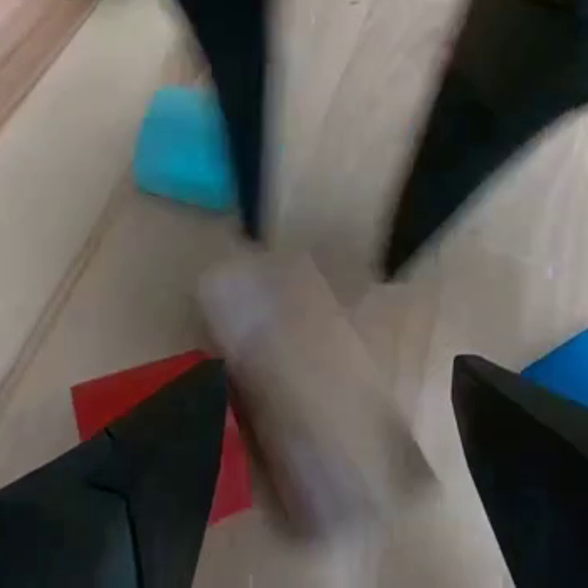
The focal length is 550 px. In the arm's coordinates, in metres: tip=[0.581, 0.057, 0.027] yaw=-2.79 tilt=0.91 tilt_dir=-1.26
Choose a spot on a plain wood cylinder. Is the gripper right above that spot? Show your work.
Plain wood cylinder: at (296, 395)
Where the gripper would land: (331, 384)
Gap right in the image ≈ -0.007 m
Gap up in the image ≈ -0.003 m
Image right, in the arm's axes = (cos(yaw), sin(yaw)) = (cos(-2.79), sin(-2.79)) = (-0.939, -0.344)
Image up, in the arm's axes = (-sin(yaw), cos(yaw)) = (0.344, -0.939)
Move = gap right × image right + gap up × image up = -0.007 × (-0.939, -0.344) + (-0.003) × (0.344, -0.939) = (0.006, 0.005) m
Goal = tip + move = (0.581, 0.057) + (0.006, 0.005) = (0.587, 0.062) m
Distance to move = √(0.006² + 0.005²) = 0.008 m
Lined up (within 0.02 m)? 0.008 < 0.02, so yes
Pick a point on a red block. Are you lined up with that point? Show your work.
Red block: at (115, 397)
Where the gripper would land: (331, 384)
Gap right in the image ≈ -0.044 m
Gap up in the image ≈ -0.002 m
Image right, in the arm's axes = (cos(yaw), sin(yaw)) = (cos(-2.79), sin(-2.79)) = (-0.939, -0.344)
Image up, in the arm's axes = (-sin(yaw), cos(yaw)) = (0.344, -0.939)
Move = gap right × image right + gap up × image up = -0.044 × (-0.939, -0.344) + (-0.002) × (0.344, -0.939) = (0.041, 0.017) m
Goal = tip + move = (0.581, 0.057) + (0.041, 0.017) = (0.622, 0.074) m
Distance to move = √(0.041² + 0.017²) = 0.044 m
Lined up (within 0.02 m)? 0.044 ≥ 0.02, so no
